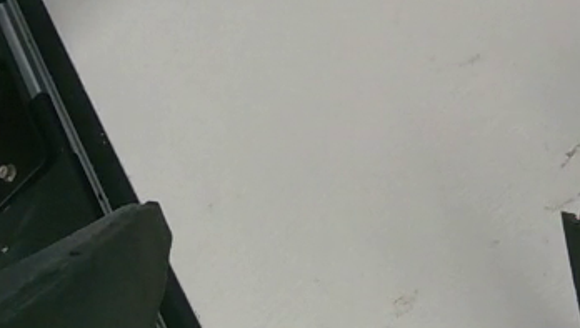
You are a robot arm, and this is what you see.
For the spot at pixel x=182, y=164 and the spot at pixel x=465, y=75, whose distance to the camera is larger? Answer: The spot at pixel x=182, y=164.
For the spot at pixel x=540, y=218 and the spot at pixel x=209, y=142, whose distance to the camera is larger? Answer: The spot at pixel x=209, y=142.
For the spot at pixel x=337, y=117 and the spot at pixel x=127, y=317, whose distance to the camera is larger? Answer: The spot at pixel x=337, y=117.
